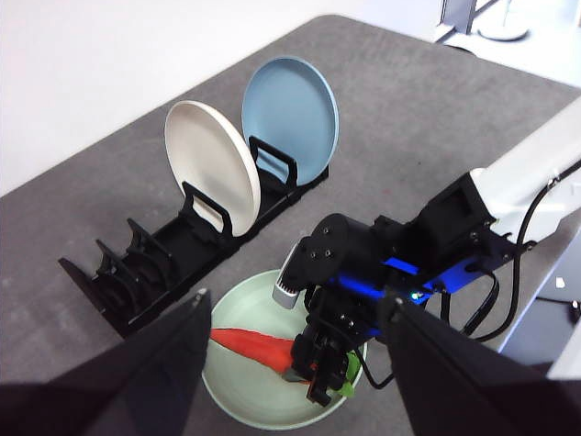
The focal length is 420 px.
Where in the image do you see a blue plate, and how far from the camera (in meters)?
(291, 111), 0.672 meters

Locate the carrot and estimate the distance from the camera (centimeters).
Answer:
[254,342], 51.3 centimeters

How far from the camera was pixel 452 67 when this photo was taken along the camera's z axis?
0.910 m

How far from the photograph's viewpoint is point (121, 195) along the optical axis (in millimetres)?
739

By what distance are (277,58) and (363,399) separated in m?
0.498

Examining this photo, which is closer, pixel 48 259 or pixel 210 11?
pixel 48 259

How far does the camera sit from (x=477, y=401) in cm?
7.5

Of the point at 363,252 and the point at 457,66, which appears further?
the point at 457,66

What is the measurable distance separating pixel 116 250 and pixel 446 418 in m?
0.645

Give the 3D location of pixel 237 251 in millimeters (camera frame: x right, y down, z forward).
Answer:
(-81, 50, 632)

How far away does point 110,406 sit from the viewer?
0.073 m

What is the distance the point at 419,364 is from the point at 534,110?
0.845 metres

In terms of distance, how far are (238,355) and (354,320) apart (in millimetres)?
201

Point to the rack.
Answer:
[162, 259]

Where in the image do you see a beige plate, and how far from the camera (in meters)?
(212,166), 0.620 meters

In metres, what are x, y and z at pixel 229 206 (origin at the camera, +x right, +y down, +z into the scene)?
(-0.090, -0.016, 0.614)

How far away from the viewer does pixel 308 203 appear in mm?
684

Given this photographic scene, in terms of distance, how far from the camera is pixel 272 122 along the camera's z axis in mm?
697

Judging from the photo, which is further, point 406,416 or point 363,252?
point 406,416

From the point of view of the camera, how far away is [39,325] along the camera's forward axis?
57.8cm

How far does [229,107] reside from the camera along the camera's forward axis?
2.899 ft
